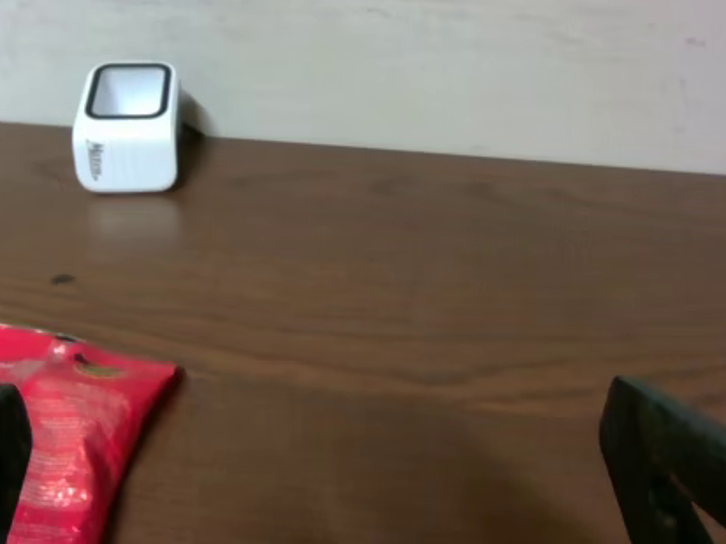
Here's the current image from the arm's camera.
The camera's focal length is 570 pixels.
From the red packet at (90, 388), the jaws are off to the right as seen in the photo.
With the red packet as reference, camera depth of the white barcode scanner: farther.
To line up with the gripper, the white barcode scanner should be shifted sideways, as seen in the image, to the right.
